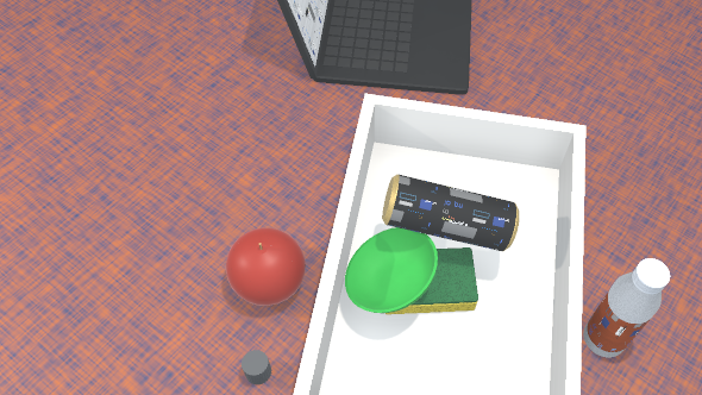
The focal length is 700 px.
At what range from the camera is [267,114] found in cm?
91.4

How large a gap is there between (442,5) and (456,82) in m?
0.15

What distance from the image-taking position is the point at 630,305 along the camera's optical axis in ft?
2.07

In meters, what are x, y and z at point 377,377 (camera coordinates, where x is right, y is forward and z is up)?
(0.028, 0.715, -0.185)

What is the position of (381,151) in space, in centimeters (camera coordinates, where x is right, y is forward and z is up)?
(3.8, 87.5, 5.6)

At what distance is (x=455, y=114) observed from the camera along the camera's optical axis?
81.3 centimetres

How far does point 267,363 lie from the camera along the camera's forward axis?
0.70 m

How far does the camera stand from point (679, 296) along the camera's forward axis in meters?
0.76

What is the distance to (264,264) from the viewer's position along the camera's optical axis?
0.71 m

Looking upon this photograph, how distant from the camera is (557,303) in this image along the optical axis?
0.73 m

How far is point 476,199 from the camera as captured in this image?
0.70 m

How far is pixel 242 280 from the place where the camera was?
0.72 metres

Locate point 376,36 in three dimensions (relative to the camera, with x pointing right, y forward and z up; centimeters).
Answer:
(3.6, 97.1, 22.0)
